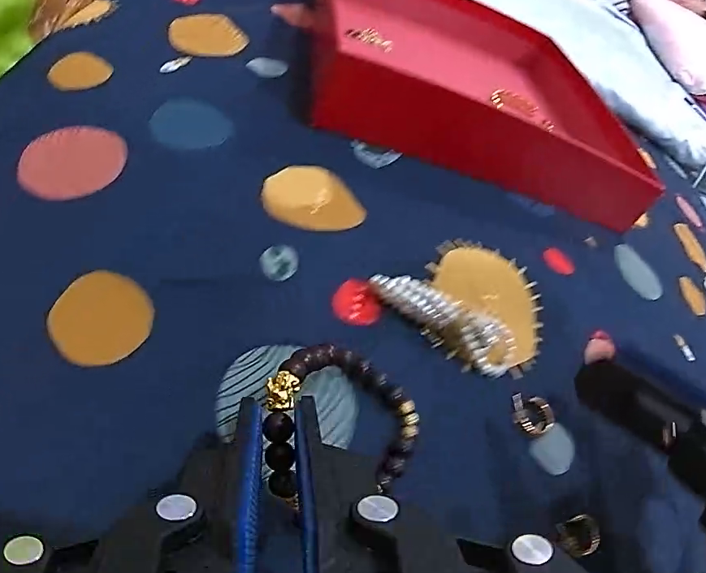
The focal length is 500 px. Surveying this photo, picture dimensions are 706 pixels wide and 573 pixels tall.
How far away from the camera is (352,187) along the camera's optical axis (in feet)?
0.79

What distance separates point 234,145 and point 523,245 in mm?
163

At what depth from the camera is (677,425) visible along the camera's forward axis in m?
0.13

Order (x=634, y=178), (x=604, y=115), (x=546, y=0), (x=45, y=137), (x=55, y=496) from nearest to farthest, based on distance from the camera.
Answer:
(x=55, y=496), (x=45, y=137), (x=634, y=178), (x=604, y=115), (x=546, y=0)

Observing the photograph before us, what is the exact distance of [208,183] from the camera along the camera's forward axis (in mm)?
206

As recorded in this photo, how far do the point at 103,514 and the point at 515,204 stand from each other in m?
0.27

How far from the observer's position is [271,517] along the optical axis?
0.13 metres

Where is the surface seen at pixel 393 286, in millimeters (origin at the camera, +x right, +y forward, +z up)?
(16, 198, 0)

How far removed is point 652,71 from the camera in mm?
812

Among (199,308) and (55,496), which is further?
(199,308)

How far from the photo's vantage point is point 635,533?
18.3 centimetres

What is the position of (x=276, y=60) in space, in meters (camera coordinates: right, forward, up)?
(-0.045, 0.294, 0.144)

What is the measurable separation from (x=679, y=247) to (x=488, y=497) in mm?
340

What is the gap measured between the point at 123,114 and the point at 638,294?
0.33m

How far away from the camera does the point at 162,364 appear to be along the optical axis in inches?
5.91

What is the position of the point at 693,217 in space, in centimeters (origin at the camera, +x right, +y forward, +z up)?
(38.2, 45.8, 7.4)

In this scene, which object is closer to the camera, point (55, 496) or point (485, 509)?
point (55, 496)

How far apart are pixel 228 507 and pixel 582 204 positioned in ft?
0.99

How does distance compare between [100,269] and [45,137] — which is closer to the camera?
[100,269]

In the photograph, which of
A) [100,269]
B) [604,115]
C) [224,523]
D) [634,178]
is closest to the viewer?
[224,523]

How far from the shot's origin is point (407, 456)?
163mm

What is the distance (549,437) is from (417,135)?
16.7cm

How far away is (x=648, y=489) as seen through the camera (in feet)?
0.66
